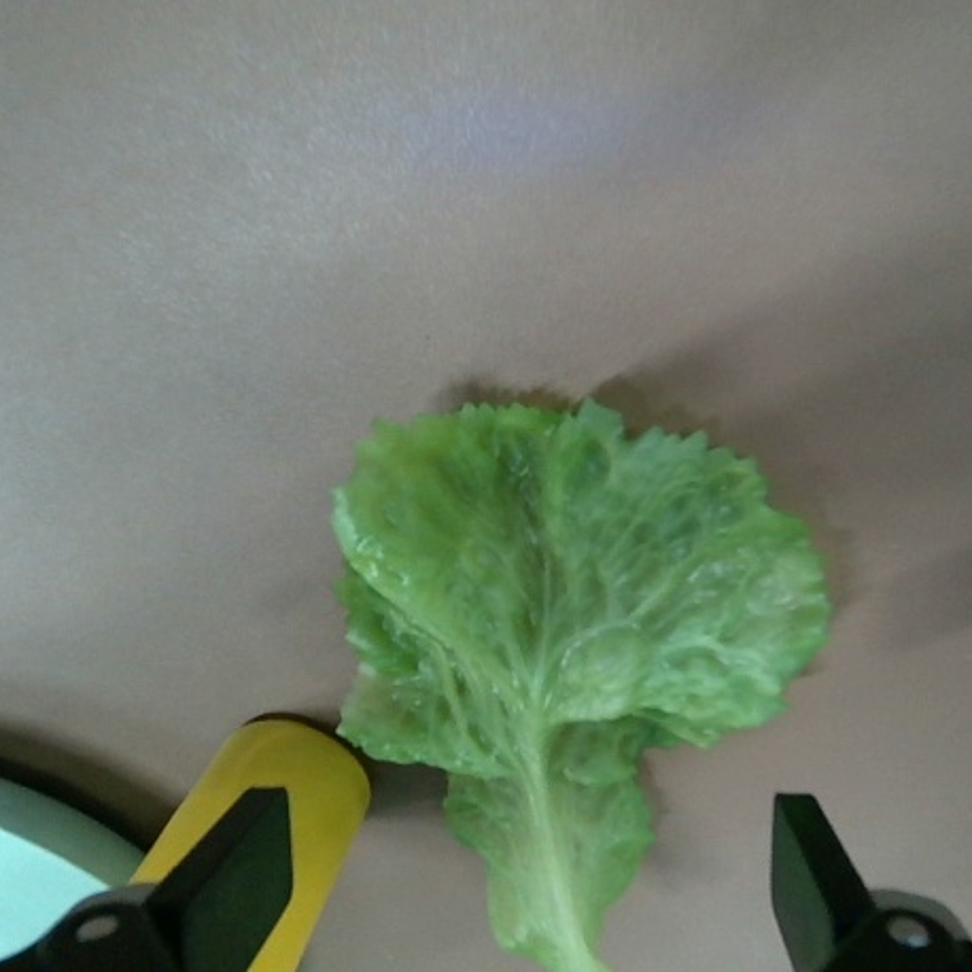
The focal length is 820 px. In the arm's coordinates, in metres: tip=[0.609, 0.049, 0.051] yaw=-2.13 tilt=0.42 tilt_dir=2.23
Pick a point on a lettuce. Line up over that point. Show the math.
Lettuce: at (576, 595)
Spot straight below the gripper: (565, 702)
Offset right in the picture ≈ 0.002 m
Offset up in the picture ≈ 0.026 m
Picture right, in the arm's axes = (cos(yaw), sin(yaw)) = (cos(-2.13), sin(-2.13)) = (-0.531, -0.848)
Picture up, in the arm's axes = (-sin(yaw), cos(yaw)) = (0.848, -0.531)
Move = offset right × picture right + offset up × picture up = 0.002 × (-0.531, -0.848) + 0.026 × (0.848, -0.531) = (0.021, -0.016) m
Target = tip + move = (0.609, 0.049) + (0.021, -0.016) = (0.630, 0.033) m
Distance to move = √(0.021² + (-0.016)²) = 0.026 m
Lined up already (within 0.02 m)? 0.026 ≥ 0.02, so no
